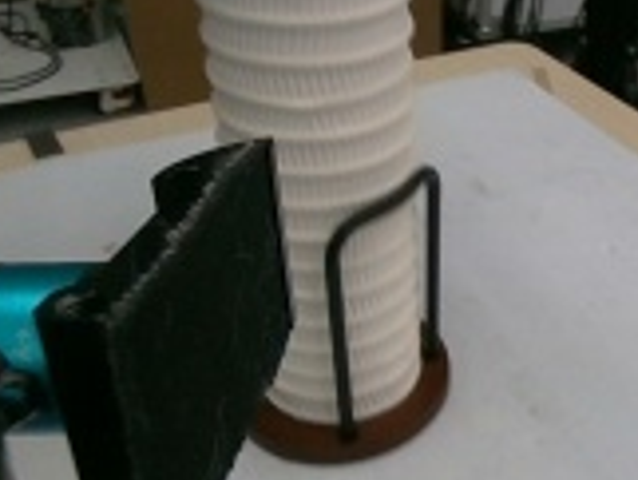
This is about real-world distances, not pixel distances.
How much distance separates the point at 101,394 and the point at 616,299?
1.455 ft

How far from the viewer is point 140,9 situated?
202.8 cm

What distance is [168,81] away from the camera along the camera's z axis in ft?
6.908

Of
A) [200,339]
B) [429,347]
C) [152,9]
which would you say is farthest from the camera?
[152,9]

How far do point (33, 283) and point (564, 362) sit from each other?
38.3cm

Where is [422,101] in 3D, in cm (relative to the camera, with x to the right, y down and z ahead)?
(8.6, -11.4, 71.0)

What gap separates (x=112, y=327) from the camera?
0.242 ft

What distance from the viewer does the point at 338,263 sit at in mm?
341

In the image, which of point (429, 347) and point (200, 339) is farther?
point (429, 347)

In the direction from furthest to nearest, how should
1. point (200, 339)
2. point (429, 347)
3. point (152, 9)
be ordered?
point (152, 9) → point (429, 347) → point (200, 339)

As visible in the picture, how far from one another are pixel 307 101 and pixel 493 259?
0.238 metres

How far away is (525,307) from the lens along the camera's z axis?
1.569ft

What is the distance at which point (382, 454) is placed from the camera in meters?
0.401

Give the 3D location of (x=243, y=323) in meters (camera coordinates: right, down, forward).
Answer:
(-0.008, 0.009, 0.099)

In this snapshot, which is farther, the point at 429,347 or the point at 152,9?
the point at 152,9

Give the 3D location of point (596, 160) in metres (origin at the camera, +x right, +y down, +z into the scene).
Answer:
(0.204, -0.059, 0.613)

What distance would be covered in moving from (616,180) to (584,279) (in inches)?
4.94

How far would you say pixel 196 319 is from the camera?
8.8 centimetres

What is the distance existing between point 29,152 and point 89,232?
14.2cm

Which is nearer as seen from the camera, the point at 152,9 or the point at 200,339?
the point at 200,339

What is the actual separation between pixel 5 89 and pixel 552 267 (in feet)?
6.126

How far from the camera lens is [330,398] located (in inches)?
15.49

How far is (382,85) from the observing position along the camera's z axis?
1.063 ft
